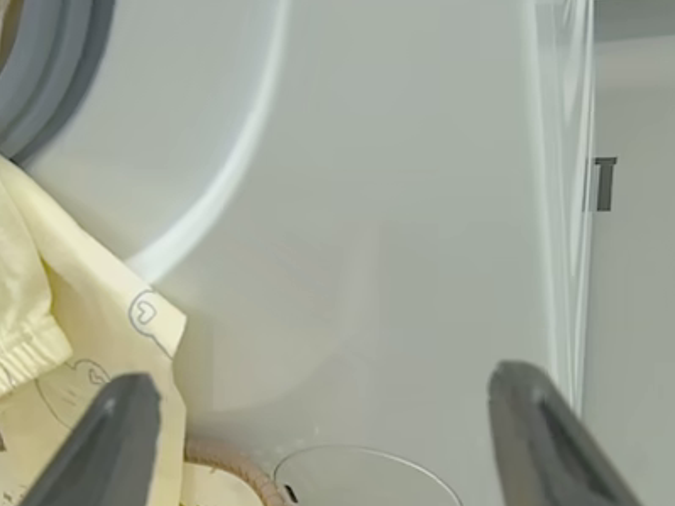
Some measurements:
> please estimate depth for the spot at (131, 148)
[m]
0.354 meters
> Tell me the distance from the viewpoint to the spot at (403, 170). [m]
0.301 meters
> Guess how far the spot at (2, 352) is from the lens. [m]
0.381 meters
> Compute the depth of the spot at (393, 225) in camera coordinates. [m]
0.319 meters
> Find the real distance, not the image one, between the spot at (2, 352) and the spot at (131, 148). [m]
0.116 meters
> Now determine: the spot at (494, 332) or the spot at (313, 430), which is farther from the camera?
the spot at (313, 430)
